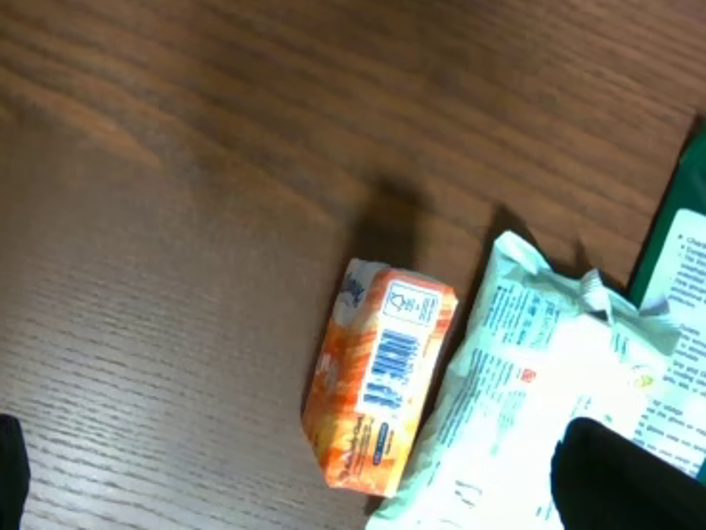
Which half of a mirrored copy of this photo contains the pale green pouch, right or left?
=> left
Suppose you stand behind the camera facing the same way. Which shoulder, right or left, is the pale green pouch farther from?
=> left
